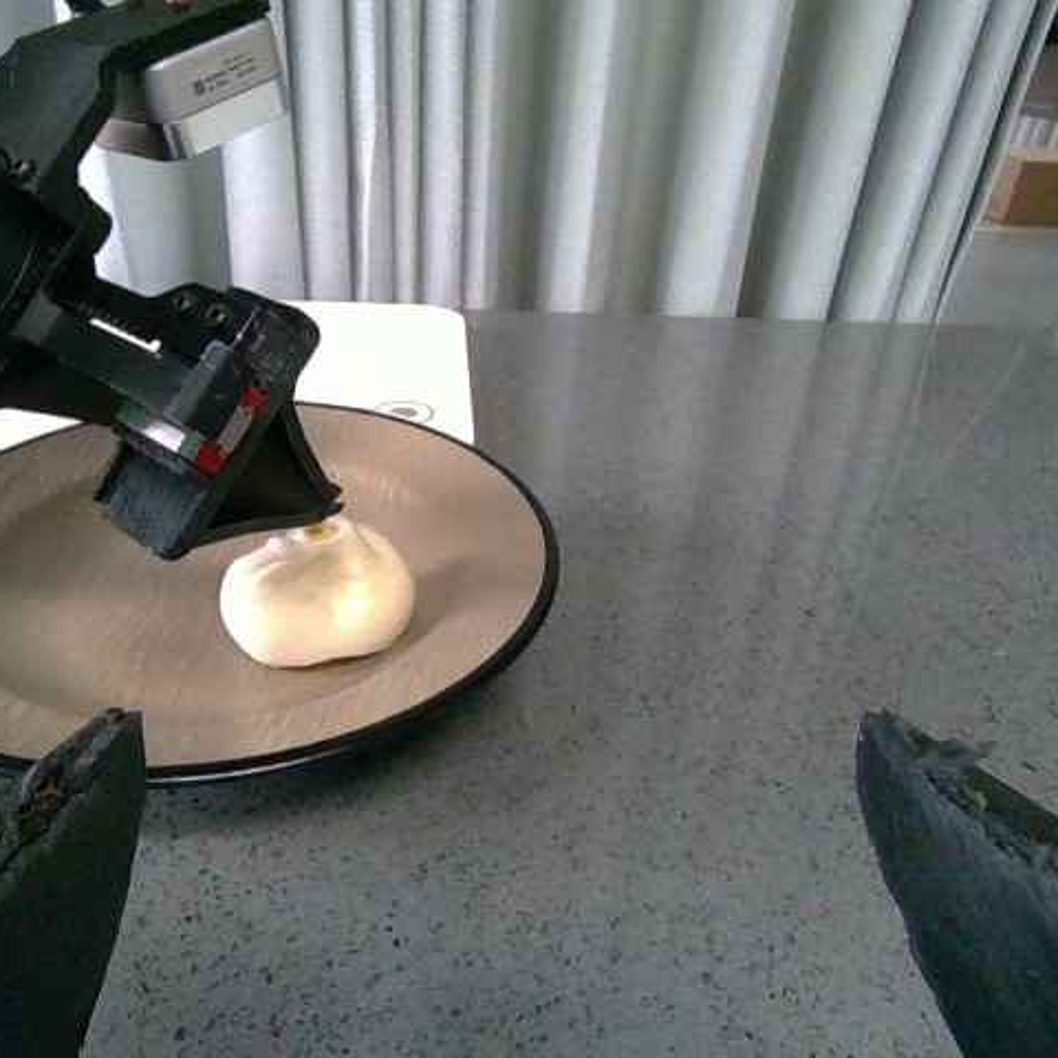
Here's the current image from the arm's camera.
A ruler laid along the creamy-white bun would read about 5.7 cm.
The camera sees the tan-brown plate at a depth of 28.0 cm.
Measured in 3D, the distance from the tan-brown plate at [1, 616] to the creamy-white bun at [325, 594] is 11.0 cm.
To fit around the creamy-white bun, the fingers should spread 4.0 cm.
